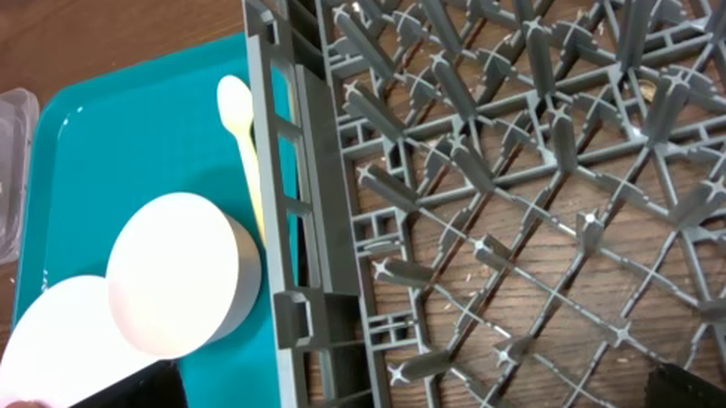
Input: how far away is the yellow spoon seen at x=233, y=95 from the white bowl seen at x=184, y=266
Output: About 14.6 centimetres apart.
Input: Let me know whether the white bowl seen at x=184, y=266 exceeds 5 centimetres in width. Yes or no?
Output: Yes.
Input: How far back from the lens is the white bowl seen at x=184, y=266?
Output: I'd estimate 38.8 centimetres.
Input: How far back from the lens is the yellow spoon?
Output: Around 40.1 centimetres.
